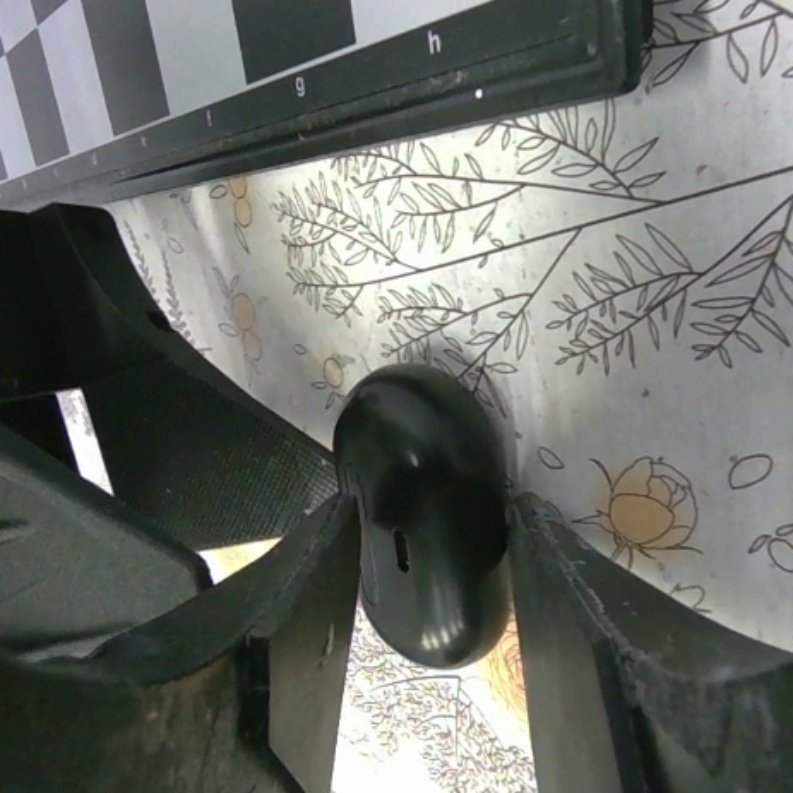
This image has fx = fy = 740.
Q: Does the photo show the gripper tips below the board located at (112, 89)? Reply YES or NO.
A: YES
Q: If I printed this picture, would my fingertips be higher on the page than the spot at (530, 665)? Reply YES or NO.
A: YES
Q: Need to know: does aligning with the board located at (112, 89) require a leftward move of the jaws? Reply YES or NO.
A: YES
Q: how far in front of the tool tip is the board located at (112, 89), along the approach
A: 4.1in
